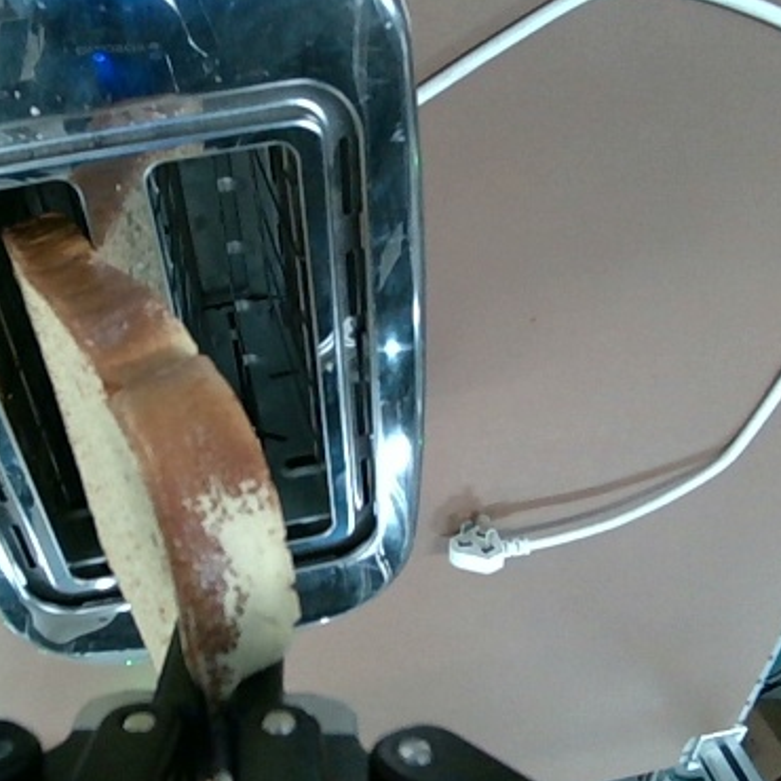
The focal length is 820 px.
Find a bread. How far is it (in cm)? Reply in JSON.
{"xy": [182, 497], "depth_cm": 12.2}
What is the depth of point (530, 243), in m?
0.434
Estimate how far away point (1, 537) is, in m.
0.258
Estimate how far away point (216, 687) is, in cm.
12.8
